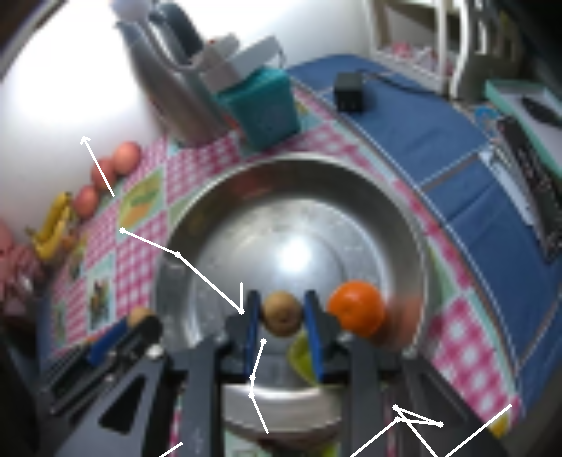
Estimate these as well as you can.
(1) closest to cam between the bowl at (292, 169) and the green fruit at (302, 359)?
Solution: green fruit
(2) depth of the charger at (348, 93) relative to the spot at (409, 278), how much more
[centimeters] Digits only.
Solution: 8.4
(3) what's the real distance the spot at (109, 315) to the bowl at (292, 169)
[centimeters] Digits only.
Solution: 30.6
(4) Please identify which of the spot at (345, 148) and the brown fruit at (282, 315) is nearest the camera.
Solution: brown fruit at (282, 315)
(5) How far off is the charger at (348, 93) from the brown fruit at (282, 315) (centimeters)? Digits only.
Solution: 25.8
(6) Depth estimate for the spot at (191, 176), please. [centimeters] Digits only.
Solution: 26.8
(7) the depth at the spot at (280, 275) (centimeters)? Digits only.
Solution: 17.8
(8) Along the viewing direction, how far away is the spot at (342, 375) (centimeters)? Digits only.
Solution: 6.4
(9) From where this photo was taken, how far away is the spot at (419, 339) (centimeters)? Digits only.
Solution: 9.9
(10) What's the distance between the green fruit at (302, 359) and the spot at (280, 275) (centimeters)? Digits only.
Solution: 7.6
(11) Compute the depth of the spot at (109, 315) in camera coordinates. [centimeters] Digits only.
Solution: 22.1
